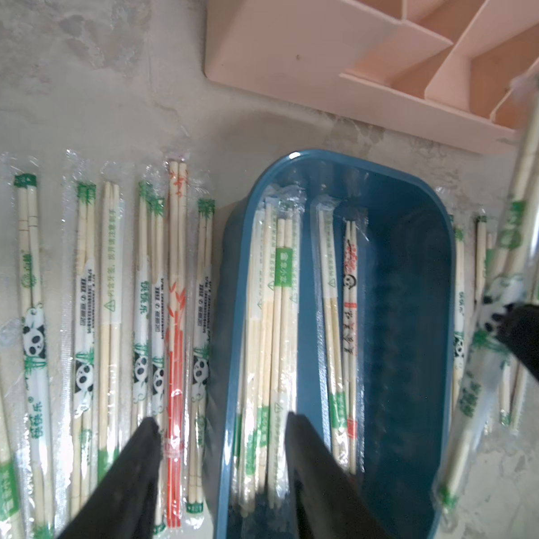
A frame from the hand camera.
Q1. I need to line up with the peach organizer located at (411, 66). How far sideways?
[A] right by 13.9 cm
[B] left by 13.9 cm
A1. A

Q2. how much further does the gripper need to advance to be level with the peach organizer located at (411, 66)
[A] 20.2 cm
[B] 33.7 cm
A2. A

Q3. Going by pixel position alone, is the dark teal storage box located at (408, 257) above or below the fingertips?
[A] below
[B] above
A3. B

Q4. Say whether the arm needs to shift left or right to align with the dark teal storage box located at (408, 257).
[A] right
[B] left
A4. A

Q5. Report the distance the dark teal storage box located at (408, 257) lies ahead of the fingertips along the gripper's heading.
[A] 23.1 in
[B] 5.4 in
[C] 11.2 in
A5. B

